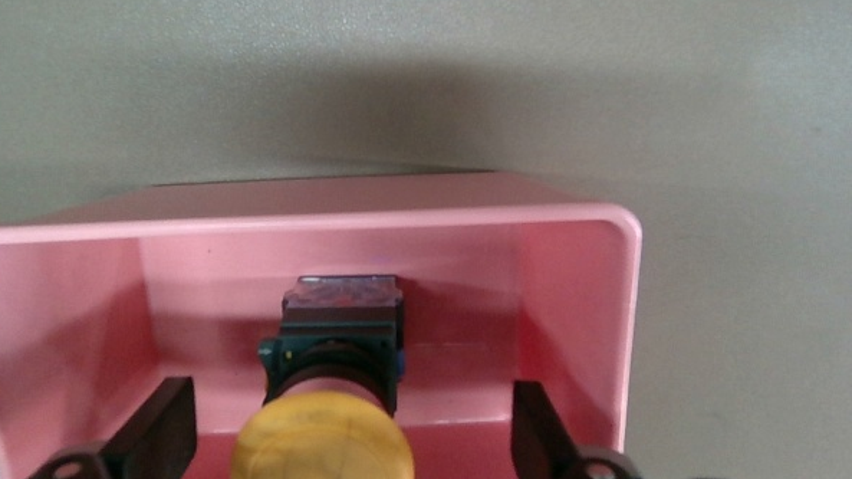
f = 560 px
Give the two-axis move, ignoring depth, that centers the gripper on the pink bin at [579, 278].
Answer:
Right 5.8 cm / up 4.0 cm.
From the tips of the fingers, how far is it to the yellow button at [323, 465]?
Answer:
Roughly 5.4 cm.
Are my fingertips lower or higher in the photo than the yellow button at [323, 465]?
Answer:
Higher.
